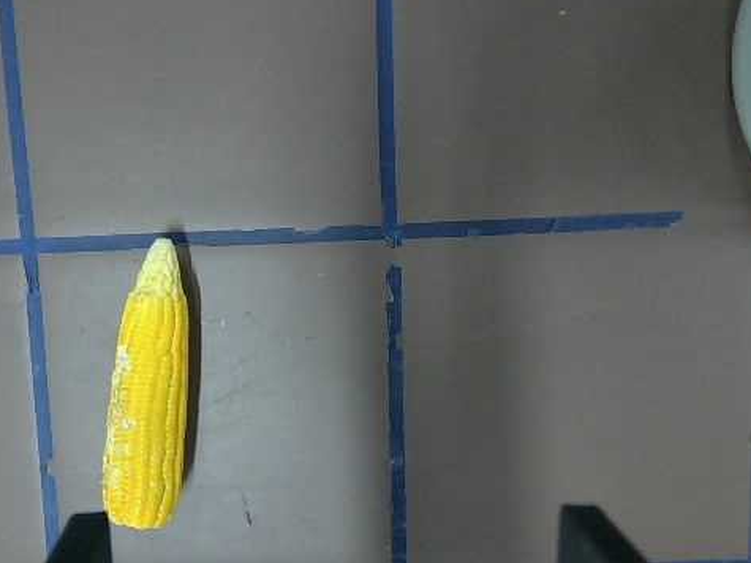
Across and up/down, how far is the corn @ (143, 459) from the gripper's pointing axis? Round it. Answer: 9 centimetres left / 10 centimetres down
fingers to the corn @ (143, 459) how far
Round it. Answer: 31 centimetres
